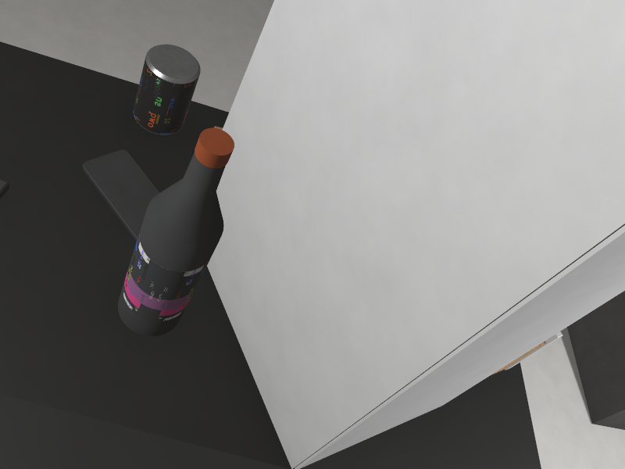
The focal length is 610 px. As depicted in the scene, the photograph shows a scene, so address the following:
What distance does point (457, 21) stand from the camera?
0.395m

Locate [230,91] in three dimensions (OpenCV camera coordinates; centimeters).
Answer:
(-28.2, -48.7, 210.1)

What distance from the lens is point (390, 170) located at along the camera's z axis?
47.2cm

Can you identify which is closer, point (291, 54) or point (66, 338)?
point (291, 54)

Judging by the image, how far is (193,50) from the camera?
2146mm

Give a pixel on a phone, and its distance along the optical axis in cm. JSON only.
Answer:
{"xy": [122, 187], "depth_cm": 80.7}

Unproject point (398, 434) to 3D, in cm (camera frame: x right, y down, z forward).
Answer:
(10.7, 25.0, 77.1)

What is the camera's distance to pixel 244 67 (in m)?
2.202

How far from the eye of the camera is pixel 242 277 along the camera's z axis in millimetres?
718

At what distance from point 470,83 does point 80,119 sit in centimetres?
62.7

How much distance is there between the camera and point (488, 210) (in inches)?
15.72

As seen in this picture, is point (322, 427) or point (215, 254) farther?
point (215, 254)

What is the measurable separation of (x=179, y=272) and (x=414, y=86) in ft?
0.988

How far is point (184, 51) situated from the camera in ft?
2.780

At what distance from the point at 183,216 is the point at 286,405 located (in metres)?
0.254

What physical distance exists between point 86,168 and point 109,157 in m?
0.037

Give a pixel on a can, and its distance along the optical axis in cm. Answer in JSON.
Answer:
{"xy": [166, 89], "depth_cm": 82.0}

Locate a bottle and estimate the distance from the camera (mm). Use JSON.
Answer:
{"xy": [176, 241], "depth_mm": 571}

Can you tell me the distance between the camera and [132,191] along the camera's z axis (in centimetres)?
81.0
